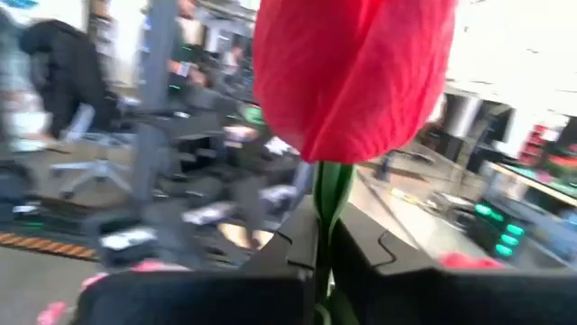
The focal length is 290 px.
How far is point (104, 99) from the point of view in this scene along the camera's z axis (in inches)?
76.30

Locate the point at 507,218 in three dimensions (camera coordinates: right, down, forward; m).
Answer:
(2.295, 0.584, 3.017)

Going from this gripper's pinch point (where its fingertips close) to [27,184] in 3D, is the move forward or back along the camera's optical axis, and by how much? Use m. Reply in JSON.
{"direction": "forward", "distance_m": 0.438}

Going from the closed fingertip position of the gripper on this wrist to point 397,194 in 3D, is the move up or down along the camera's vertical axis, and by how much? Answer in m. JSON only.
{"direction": "down", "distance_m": 0.439}

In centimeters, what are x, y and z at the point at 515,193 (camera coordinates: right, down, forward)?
(260.4, 36.1, 330.1)

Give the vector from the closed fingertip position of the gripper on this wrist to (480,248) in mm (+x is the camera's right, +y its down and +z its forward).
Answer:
(2101, 931, 3059)

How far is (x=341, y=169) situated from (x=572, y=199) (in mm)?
3605

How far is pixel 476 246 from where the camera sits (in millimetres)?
3176

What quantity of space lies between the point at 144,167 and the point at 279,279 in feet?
1.805

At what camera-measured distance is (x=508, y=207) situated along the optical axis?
124.80 inches

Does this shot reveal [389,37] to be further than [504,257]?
No

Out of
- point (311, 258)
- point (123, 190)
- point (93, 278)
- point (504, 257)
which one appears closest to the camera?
point (311, 258)

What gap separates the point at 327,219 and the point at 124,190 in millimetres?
2554

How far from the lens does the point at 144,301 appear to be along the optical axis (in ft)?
0.114

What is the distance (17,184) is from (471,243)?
3825 mm

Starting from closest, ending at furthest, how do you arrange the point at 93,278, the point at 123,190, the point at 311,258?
the point at 311,258 < the point at 93,278 < the point at 123,190

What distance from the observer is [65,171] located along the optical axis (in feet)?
7.707

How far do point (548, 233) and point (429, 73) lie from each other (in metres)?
3.746

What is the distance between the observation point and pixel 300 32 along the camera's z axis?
6.8 cm

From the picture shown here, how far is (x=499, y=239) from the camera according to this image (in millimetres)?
3030

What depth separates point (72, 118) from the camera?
196.3cm

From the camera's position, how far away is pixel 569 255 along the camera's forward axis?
2.697m

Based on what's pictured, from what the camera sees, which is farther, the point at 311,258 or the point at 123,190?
the point at 123,190

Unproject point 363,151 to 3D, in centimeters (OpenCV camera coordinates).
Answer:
(2.0, -0.3, 7.7)

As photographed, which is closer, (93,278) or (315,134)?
(315,134)

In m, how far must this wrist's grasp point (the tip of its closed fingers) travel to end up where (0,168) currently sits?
0.656

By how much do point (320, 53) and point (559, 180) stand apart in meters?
3.979
